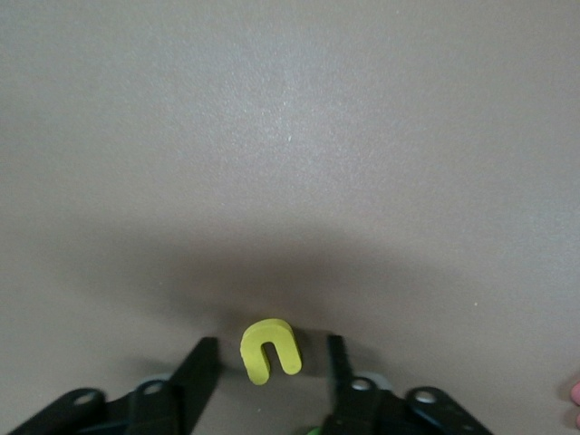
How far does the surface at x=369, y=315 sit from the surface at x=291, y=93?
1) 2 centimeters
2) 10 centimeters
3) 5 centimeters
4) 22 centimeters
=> 2
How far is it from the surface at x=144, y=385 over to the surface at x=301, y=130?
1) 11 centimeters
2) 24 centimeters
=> 1
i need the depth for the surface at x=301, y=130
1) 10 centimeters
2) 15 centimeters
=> 2
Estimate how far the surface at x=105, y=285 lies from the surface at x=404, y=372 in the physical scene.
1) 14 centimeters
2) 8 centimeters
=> 1
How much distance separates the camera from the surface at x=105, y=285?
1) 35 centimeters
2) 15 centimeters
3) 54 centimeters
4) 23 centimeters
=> 2
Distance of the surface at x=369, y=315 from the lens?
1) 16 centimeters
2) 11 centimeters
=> 1
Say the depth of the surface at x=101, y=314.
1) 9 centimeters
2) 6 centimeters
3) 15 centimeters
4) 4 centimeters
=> 3
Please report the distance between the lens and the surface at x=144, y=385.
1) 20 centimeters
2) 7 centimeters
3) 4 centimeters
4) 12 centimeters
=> 4
